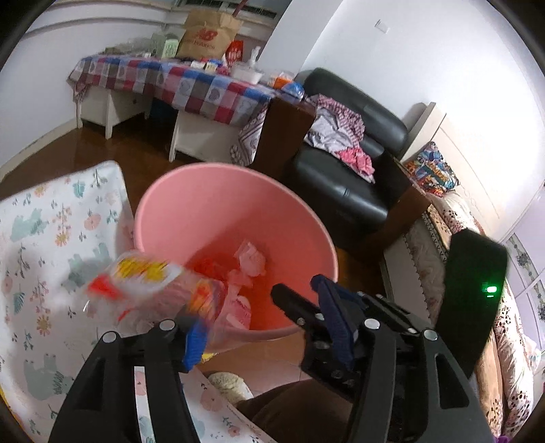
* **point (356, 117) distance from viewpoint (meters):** 1.072
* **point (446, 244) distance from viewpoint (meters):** 0.741
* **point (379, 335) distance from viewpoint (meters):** 0.068
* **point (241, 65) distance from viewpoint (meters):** 0.799
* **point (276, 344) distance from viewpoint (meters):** 0.657
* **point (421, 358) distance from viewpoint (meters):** 0.054
